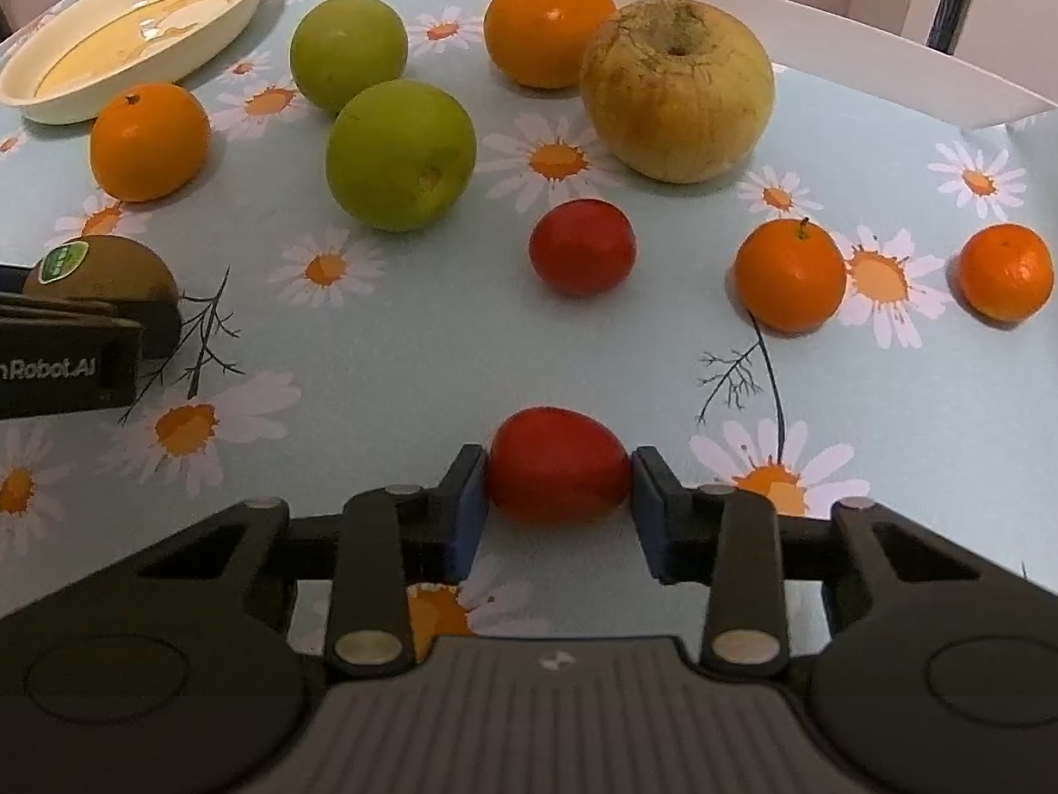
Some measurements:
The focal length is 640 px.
Q1. How wide does the hand have to open to take the small red tomato near (x=581, y=247) (mm)? A rough figure will do.
A1. 33

Q2. distance from camera to the large orange near (x=543, y=18) (mm)? A rough figure will do.
A2. 259

Q3. Depth reading at the small red tomato near (x=581, y=247) (mm)? A rough figure will do.
A3. 194

Q4. Estimate depth: the green apple near (x=399, y=151). Answer in mm. A rough figure will do.
A4. 196

